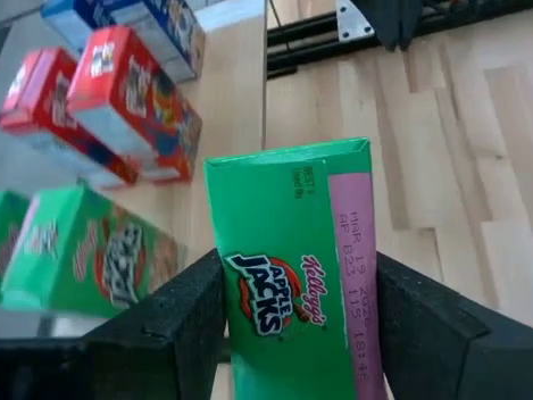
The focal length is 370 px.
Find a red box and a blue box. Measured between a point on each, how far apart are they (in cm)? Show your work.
Red box: pixel (127, 103), depth ≈ 26.5 cm
Blue box: pixel (156, 13), depth ≈ 33.8 cm
Offset in the image plane ≈ 10.3 cm
Depth offset = 33.8 - 26.5 = 7.3 cm
Distance = sqrt(offset in the image plane^2 + depth offset^2) = sqrt(10.3^2 + 7.3^2) = 12.6 cm
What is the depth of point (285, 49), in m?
0.567
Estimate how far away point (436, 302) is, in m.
0.070
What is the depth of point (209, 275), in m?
0.084
